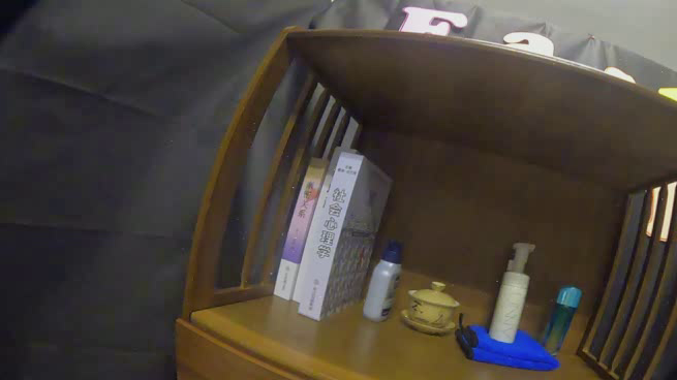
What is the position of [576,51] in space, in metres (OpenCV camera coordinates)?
(0.910, -0.744, 1.055)

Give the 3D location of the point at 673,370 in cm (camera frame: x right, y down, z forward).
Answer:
(99.3, 58.4, 48.6)

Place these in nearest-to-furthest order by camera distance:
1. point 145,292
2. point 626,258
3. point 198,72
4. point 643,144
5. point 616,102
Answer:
point 616,102 → point 643,144 → point 626,258 → point 145,292 → point 198,72

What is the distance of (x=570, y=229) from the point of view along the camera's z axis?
0.50m

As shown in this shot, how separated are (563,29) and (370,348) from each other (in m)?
1.62

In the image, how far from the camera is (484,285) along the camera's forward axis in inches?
20.96

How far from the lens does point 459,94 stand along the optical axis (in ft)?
1.31

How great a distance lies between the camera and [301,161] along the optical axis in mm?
490

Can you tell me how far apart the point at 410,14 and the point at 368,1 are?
0.25 m

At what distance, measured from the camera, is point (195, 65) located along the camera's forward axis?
91.6cm

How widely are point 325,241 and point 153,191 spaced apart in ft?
2.17

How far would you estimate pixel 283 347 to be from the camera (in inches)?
12.48

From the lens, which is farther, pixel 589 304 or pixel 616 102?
pixel 589 304

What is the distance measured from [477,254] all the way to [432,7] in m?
1.38

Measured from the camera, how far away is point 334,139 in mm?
564

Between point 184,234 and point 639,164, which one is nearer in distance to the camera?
point 639,164

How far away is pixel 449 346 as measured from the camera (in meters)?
0.40
